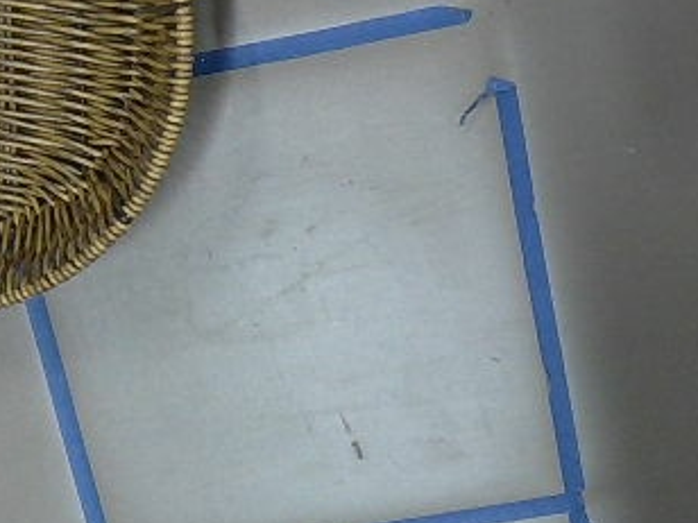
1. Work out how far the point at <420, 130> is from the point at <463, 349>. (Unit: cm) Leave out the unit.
10.5
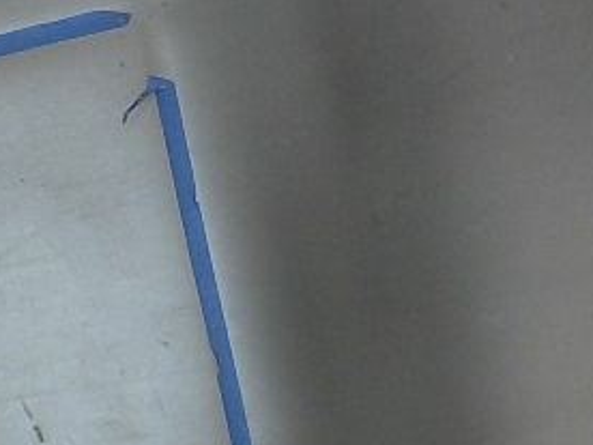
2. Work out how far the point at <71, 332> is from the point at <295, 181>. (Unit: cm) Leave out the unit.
13.2
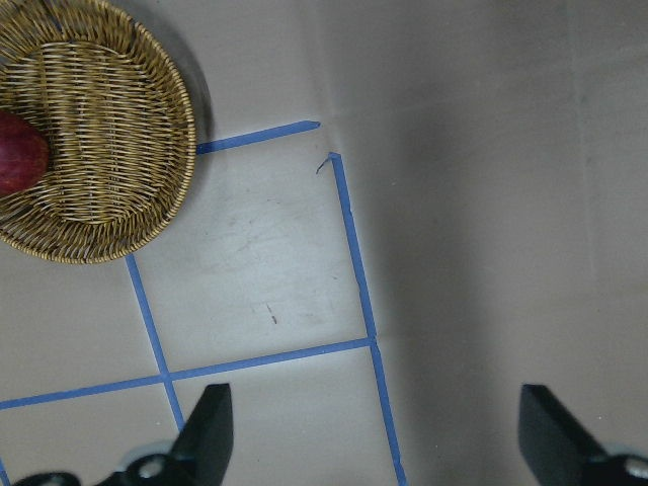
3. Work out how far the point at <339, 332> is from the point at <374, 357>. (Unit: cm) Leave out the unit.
4.8
